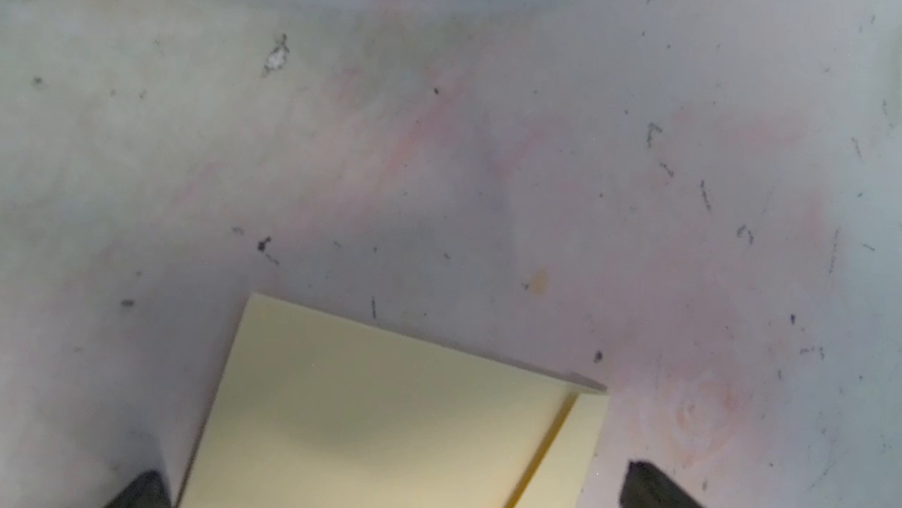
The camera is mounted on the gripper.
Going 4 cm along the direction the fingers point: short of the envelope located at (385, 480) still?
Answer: No
